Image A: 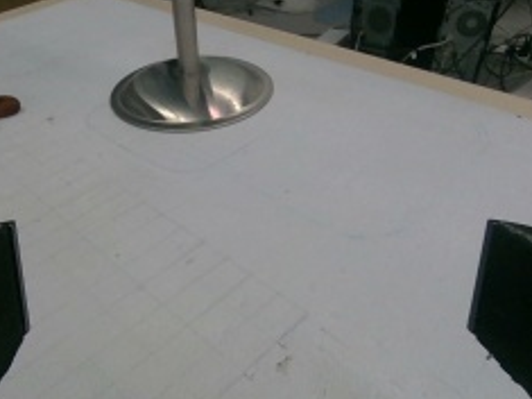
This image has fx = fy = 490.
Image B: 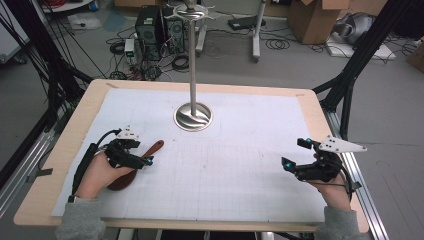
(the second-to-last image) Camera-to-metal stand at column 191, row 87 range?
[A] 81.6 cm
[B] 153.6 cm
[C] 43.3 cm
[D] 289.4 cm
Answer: C
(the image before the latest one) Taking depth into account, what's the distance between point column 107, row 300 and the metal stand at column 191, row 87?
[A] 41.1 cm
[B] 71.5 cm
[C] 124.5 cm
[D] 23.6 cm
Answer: D
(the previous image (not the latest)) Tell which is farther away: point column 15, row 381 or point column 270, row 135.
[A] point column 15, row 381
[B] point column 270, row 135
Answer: B
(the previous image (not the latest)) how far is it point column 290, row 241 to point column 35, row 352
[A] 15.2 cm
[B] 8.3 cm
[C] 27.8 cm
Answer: A
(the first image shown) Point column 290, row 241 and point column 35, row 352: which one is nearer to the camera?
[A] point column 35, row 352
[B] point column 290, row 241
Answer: A
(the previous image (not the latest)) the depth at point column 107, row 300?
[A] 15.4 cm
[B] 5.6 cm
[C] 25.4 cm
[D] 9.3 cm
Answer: C
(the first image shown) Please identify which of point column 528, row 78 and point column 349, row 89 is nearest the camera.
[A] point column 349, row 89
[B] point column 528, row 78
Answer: A
